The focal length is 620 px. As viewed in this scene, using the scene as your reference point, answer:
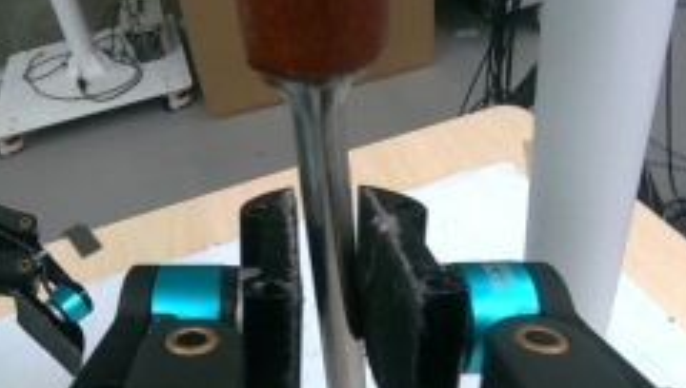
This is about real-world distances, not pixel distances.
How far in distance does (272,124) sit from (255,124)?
5.4 centimetres

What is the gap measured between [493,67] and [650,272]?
0.901 meters

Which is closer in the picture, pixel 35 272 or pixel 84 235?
pixel 35 272

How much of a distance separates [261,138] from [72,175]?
56.8cm

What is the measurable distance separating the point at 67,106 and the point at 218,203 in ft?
5.208

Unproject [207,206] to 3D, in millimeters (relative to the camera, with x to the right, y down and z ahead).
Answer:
(-129, 12, 576)

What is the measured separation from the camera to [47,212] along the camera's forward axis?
5.336ft

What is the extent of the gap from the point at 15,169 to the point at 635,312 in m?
1.840

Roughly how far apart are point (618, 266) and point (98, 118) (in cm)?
208.1

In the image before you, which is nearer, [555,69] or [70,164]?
[555,69]

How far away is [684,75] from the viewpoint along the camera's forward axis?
6.162ft

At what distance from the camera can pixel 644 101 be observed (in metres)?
0.109

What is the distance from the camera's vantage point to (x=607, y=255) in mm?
127

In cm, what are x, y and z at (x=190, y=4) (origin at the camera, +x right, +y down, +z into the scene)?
(-43.0, -53.0, 171.3)

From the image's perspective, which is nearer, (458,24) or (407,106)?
(407,106)

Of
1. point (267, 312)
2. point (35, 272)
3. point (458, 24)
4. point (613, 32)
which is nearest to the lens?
point (267, 312)

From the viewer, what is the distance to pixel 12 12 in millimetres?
2273

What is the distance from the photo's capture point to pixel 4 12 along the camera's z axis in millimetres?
2261

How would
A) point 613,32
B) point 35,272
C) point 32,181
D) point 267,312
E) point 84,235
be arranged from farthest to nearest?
point 32,181, point 84,235, point 35,272, point 613,32, point 267,312

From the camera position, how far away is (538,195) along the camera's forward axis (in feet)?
0.413

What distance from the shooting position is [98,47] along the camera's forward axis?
7.345 ft

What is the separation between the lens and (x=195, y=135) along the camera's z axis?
1854 mm

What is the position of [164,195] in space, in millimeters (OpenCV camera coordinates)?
(-485, 4, 1636)
